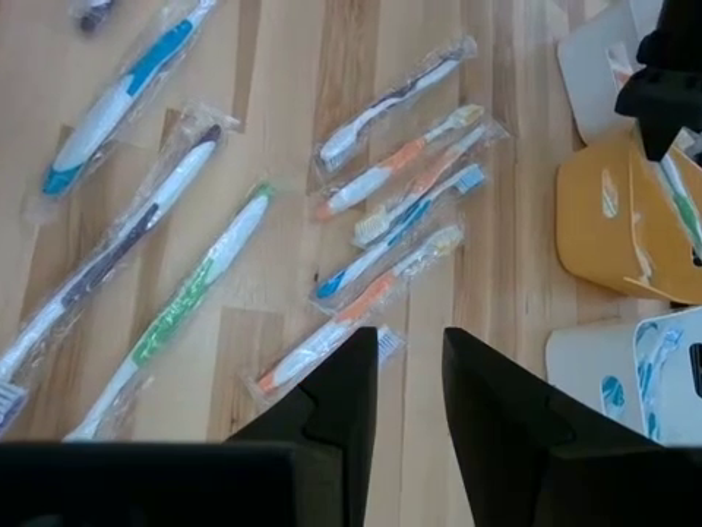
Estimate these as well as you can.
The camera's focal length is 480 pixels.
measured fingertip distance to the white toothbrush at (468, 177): 0.282 m
